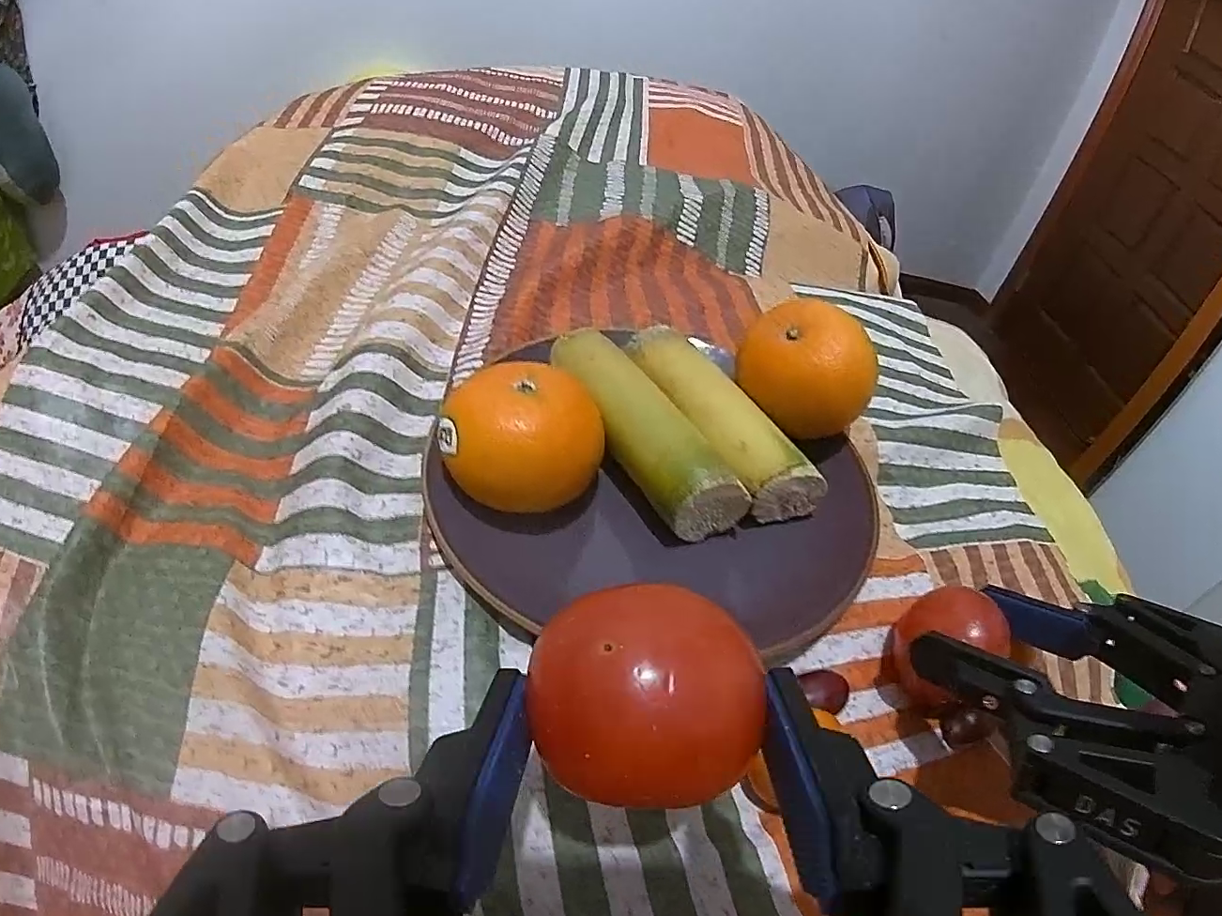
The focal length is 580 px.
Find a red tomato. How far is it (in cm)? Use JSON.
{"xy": [644, 682], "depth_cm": 9.7}
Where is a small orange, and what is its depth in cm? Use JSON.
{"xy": [518, 432], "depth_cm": 19.5}
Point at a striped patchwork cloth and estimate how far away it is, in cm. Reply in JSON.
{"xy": [185, 602], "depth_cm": 15.9}
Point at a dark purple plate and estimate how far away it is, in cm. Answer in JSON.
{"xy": [785, 580], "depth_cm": 22.3}
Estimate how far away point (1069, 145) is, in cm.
125.1
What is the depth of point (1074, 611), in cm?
17.6
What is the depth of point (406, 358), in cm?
25.0
